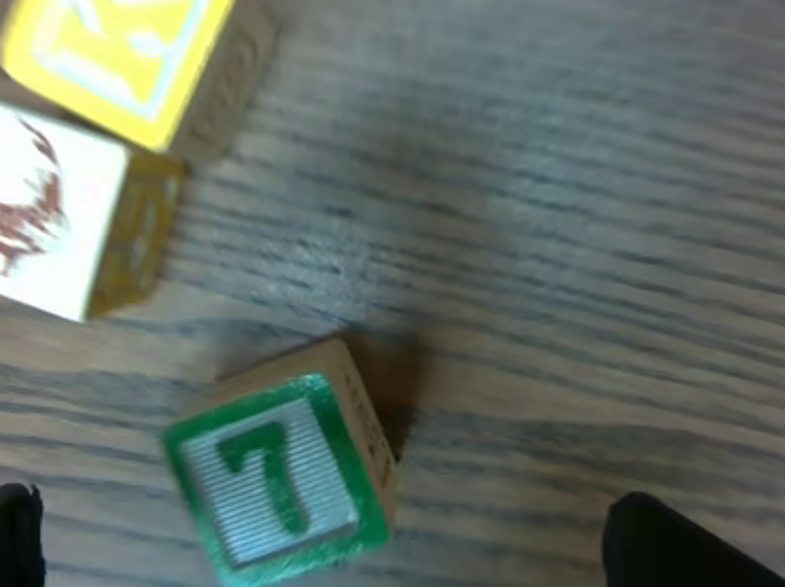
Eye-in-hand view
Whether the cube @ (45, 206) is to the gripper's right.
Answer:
no
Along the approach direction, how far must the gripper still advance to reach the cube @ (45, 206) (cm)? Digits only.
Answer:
3.1
